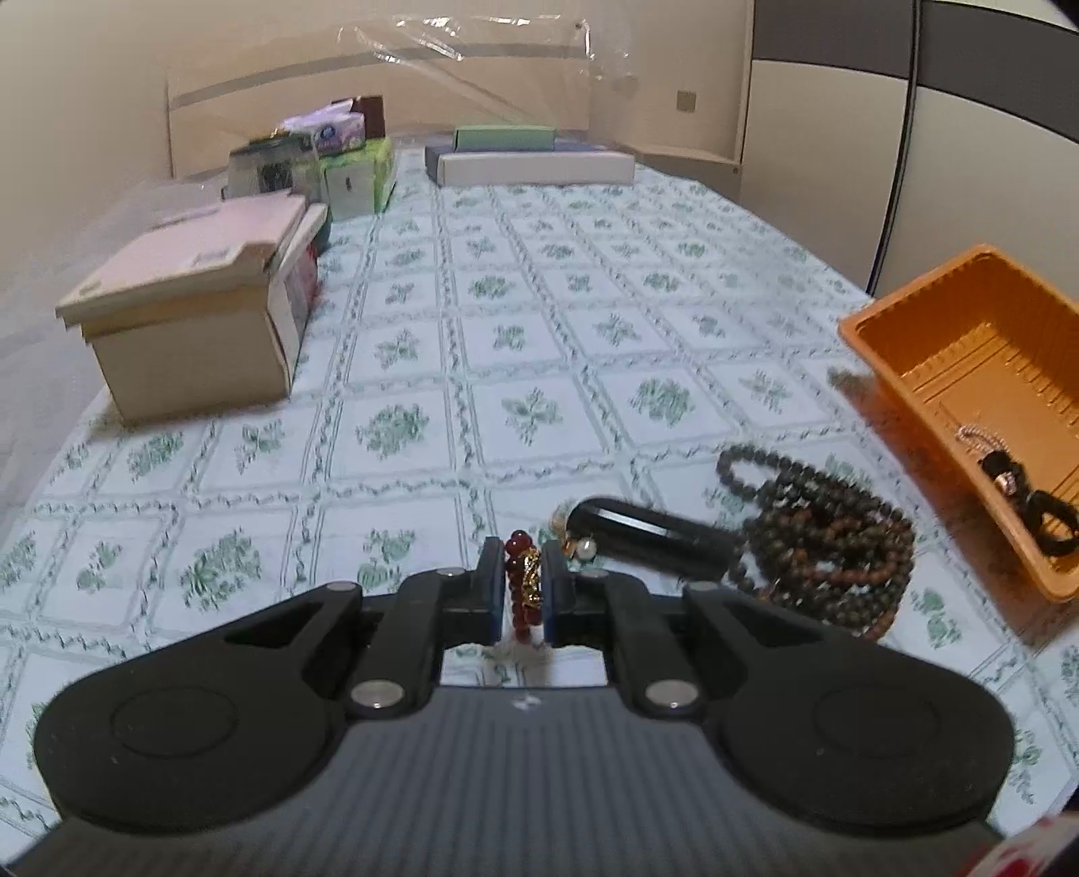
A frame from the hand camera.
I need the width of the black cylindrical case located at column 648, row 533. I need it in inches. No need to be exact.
1
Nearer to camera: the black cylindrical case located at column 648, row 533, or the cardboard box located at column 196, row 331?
black cylindrical case
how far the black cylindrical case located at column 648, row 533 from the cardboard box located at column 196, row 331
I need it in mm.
298
